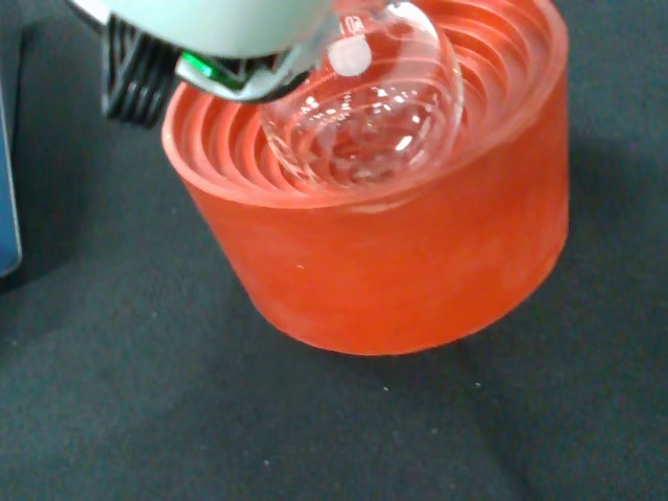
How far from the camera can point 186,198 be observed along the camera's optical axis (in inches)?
8.59

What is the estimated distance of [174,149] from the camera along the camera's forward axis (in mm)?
145

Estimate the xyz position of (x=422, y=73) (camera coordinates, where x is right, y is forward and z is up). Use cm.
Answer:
(1.9, 14.3, 4.0)

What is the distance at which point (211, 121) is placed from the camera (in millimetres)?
163

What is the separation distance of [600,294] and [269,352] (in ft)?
0.264

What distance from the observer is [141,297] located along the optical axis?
189mm

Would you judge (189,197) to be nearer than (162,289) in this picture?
No

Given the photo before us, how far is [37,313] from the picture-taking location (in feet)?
0.645

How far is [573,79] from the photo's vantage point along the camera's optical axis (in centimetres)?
20.7

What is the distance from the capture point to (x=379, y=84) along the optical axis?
5.64 inches

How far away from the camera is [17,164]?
0.874 ft

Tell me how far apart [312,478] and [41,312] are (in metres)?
0.109

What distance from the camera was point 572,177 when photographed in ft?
0.579

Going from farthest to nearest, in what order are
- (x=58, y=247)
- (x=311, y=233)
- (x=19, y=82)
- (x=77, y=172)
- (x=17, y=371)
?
(x=19, y=82) > (x=77, y=172) > (x=58, y=247) > (x=17, y=371) > (x=311, y=233)

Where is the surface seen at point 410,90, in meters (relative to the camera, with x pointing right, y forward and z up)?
(0.016, 0.143, 0.036)

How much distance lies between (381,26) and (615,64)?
10.3 cm

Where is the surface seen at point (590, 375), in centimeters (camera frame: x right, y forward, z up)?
(5.3, 13.5, -2.6)

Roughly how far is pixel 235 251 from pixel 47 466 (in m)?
0.071

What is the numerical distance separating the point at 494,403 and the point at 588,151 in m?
0.085

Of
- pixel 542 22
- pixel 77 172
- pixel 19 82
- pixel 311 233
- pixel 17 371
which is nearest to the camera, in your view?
pixel 311 233

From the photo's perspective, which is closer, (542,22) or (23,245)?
(542,22)

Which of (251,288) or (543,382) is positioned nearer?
(543,382)
